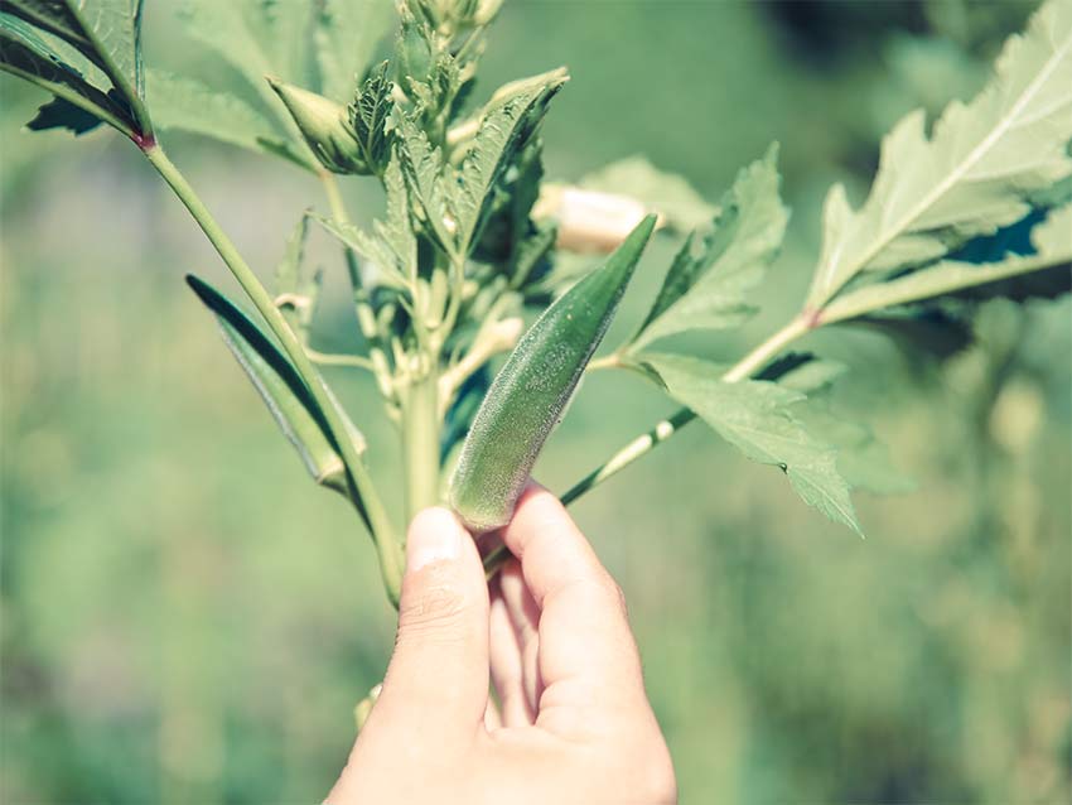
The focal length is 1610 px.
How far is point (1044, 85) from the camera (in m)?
0.47
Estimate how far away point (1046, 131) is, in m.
0.47
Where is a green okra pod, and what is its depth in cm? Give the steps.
Pixel: (536, 390)
Endpoints: (460, 516), (650, 216)
Apparent size = √((650 − 460)² + (516 − 216)²) = 355 px
Physical size ≈ 9.7 cm
Distance from the camera = focal length × physical size ÷ apparent size = 1610 × 9.7 ÷ 355 = 44.0 cm
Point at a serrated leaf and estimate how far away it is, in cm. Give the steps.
Pixel: (761, 428)
Endpoints: (642, 355), (862, 531)
Apparent size = √((862 − 642)² + (531 − 355)²) = 282 px
Physical size ≈ 7.7 cm
Distance from the camera = focal length × physical size ÷ apparent size = 1610 × 7.7 ÷ 282 = 44.0 cm
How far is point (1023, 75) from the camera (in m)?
0.47
